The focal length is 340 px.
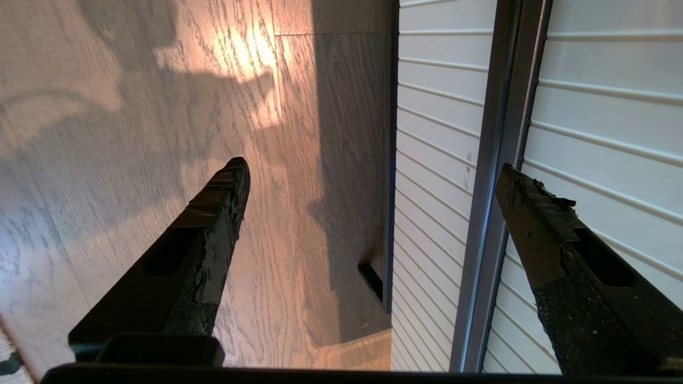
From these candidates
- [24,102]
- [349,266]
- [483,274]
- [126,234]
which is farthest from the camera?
[349,266]

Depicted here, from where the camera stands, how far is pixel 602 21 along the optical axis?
139 millimetres

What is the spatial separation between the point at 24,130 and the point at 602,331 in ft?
1.483

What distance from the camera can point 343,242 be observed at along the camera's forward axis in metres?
0.509

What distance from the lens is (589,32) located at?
0.144 meters

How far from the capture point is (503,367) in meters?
0.234

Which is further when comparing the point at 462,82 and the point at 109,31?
the point at 109,31

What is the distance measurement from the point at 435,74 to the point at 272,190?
0.256 metres

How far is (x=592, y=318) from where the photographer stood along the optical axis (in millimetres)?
78

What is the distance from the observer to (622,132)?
139 millimetres

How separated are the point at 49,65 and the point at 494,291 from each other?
424 mm

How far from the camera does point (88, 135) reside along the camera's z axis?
1.131 ft

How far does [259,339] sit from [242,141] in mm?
311

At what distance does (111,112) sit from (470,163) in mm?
347

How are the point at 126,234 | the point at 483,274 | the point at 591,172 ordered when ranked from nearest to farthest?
the point at 591,172, the point at 483,274, the point at 126,234

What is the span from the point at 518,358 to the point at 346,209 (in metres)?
0.303

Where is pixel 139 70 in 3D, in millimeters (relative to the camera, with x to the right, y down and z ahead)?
(-205, -125, 338)

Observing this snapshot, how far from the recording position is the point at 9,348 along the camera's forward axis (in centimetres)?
39.7

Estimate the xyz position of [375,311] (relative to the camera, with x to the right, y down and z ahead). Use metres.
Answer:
(0.053, 0.201, 0.589)

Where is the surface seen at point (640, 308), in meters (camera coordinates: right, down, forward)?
(0.063, 0.024, 0.072)

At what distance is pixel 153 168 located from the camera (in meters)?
0.379

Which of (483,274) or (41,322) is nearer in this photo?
(483,274)

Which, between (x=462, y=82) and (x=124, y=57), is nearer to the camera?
(x=462, y=82)
